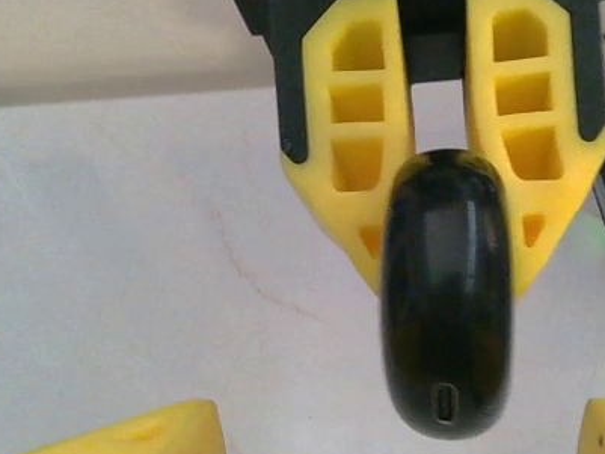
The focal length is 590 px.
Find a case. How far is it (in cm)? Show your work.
Position in the image: (448, 302)
Opposite edges: (446, 150), (446, 438)
Span in the image = 438 - 150 = 288 px
Real span ≈ 4.5 cm
Distance = focal length · real span / span in the image = 590 · 4.5 / 288 = 9.2 cm
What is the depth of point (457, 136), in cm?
56.5
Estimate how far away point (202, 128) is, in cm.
61.6
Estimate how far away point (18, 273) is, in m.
0.487
